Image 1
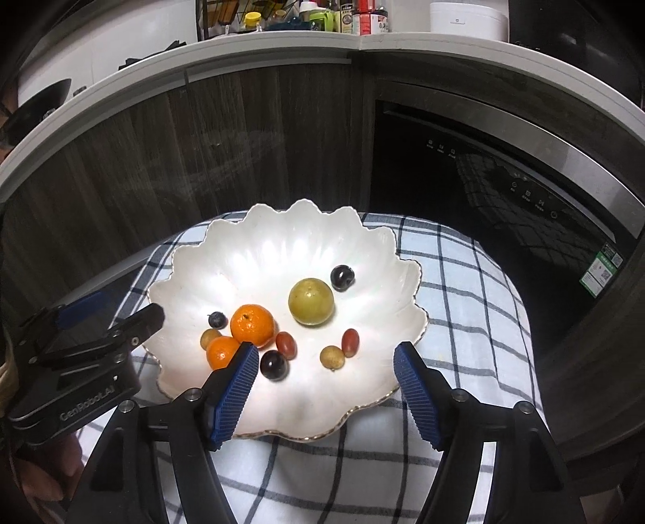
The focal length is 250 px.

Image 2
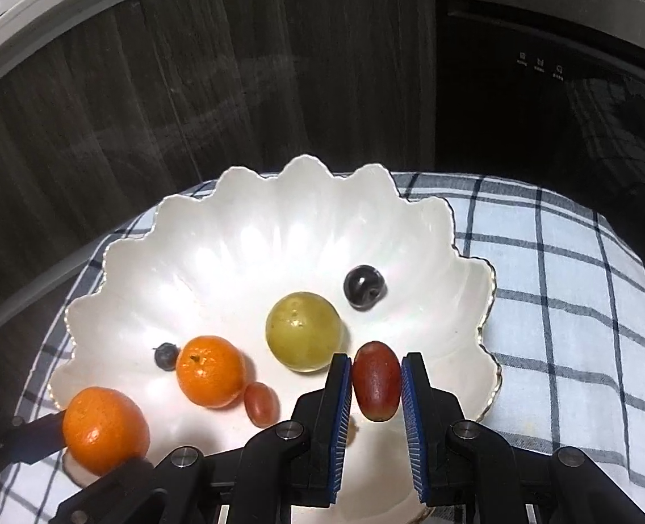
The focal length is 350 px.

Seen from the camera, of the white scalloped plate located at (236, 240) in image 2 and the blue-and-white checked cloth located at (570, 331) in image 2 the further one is the white scalloped plate.
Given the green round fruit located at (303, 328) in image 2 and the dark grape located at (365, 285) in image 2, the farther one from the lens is the dark grape.
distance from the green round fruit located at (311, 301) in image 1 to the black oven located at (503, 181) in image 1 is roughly 36.7cm
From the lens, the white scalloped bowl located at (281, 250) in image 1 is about 32.8cm away.
